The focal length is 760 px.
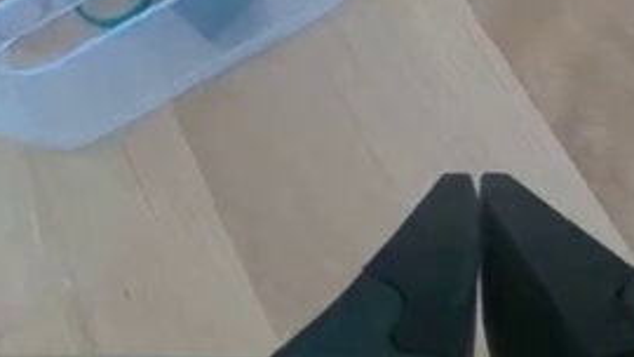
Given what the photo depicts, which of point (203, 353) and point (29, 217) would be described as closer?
point (203, 353)

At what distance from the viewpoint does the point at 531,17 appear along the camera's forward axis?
214mm

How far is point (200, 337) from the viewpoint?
21.7 centimetres

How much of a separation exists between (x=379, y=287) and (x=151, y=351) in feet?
0.52

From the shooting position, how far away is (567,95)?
20.6 cm

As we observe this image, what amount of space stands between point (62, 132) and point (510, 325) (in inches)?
6.97

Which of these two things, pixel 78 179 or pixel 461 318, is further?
pixel 78 179

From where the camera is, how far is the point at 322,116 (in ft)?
0.73

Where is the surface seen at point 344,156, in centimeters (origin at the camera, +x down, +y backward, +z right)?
(-0.7, -21.9, 0.8)

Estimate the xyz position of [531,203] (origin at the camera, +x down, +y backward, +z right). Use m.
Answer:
(0.003, -0.098, 0.028)

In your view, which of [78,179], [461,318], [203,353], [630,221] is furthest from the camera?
[78,179]

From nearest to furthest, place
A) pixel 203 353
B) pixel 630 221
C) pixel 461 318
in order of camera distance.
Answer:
pixel 461 318 → pixel 630 221 → pixel 203 353

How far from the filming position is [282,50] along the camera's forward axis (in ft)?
0.76

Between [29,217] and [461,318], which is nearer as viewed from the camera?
[461,318]

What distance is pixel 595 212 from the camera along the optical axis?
0.20 meters

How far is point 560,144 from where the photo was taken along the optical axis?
203 mm

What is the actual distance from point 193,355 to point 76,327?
36 mm

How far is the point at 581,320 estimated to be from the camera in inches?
2.66

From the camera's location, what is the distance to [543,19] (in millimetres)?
213

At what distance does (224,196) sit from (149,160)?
27mm

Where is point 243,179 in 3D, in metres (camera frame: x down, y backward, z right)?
(0.000, -0.225, -0.021)

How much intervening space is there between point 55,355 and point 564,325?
0.615 ft

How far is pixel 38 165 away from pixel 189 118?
49 mm
